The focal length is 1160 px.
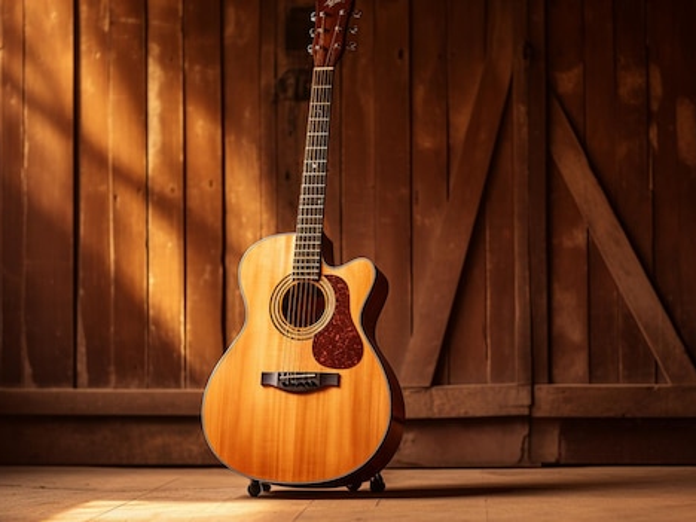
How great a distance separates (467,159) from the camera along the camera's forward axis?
4521mm

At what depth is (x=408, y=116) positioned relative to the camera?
4566 millimetres

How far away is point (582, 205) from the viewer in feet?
14.7

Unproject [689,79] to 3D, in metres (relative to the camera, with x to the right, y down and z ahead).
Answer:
(1.32, -0.70, 4.47)

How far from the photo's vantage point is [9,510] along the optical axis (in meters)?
3.37

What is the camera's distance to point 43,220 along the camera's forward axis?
470 cm

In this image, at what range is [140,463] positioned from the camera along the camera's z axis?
4580mm

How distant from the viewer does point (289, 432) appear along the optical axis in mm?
3544

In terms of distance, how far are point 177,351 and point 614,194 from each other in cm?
182

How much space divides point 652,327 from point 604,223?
0.44 m

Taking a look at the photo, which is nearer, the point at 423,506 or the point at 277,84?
the point at 423,506

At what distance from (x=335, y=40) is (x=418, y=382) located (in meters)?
1.38

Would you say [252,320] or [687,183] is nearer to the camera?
[252,320]

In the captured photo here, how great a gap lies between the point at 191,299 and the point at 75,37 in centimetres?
116

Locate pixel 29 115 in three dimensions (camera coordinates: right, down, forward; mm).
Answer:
(-1286, -588, 4720)

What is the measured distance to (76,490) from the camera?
387 centimetres

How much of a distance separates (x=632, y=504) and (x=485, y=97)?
6.01 ft

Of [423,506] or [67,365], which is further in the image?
[67,365]

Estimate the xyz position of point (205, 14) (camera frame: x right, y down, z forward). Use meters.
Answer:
(-0.57, -0.99, 4.66)

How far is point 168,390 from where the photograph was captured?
458 centimetres

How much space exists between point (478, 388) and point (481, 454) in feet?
0.83
